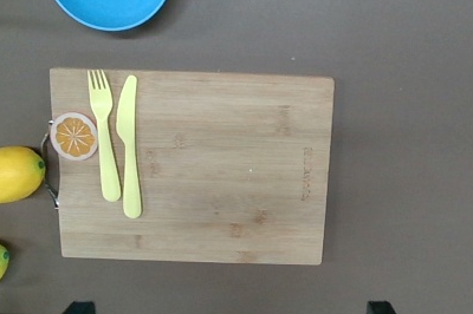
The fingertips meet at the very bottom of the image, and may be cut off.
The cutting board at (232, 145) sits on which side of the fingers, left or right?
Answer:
left
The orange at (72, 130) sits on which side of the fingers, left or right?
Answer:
left
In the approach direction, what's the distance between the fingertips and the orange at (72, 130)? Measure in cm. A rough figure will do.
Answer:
about 38 centimetres
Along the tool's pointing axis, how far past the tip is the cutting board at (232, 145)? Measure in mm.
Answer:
about 386 millimetres
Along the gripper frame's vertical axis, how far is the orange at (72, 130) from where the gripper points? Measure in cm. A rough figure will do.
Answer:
up by 4 centimetres
